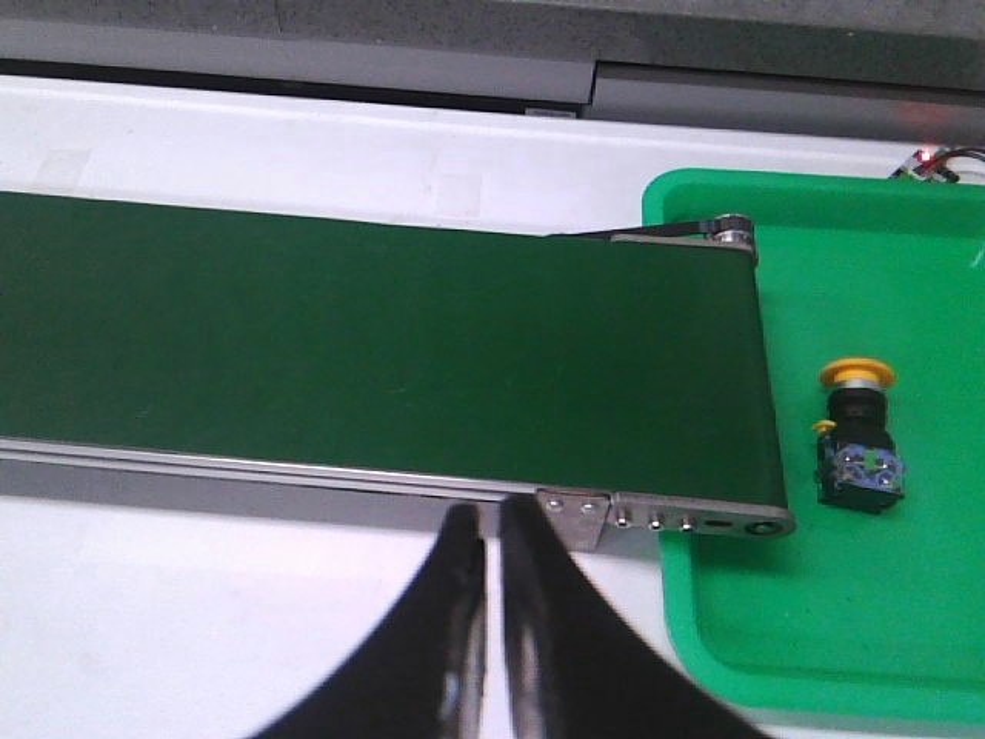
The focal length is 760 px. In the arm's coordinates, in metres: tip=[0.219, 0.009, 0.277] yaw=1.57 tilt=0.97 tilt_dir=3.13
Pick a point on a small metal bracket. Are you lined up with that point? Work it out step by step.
Small metal bracket: pixel (576, 511)
Going straight down, the gripper lands: below the picture
Gap right in the picture ≈ 0.035 m
Gap up in the picture ≈ 0.099 m
Picture right, in the arm's axes = (cos(yaw), sin(yaw)) = (cos(1.57), sin(1.57)) = (0.001, 1.000)
Picture up, in the arm's axes = (-sin(yaw), cos(yaw)) = (-1.000, 0.001)
Move = gap right × picture right + gap up × picture up = 0.035 × (0.001, 1.000) + 0.099 × (-1.000, 0.001) = (-0.099, 0.035) m
Goal = tip + move = (0.219, 0.009) + (-0.099, 0.035) = (0.120, 0.044) m
Distance to move = √((-0.099)² + 0.035²) = 0.105 m
Lined up (within 0.02 m)? 0.105 ≥ 0.02, so no
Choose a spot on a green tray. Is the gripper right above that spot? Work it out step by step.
Green tray: pixel (850, 616)
Going straight down, the gripper lands: below the picture
Gap right in the picture ≈ 0.168 m
Gap up in the picture ≈ 0.065 m
Picture right, in the arm's axes = (cos(yaw), sin(yaw)) = (cos(1.57), sin(1.57)) = (0.001, 1.000)
Picture up, in the arm's axes = (-sin(yaw), cos(yaw)) = (-1.000, 0.001)
Move = gap right × picture right + gap up × picture up = 0.168 × (0.001, 1.000) + 0.065 × (-1.000, 0.001) = (-0.065, 0.168) m
Goal = tip + move = (0.219, 0.009) + (-0.065, 0.168) = (0.154, 0.177) m
Distance to move = √((-0.065)² + 0.168²) = 0.180 m
Lined up (within 0.02 m)? 0.180 ≥ 0.02, so no
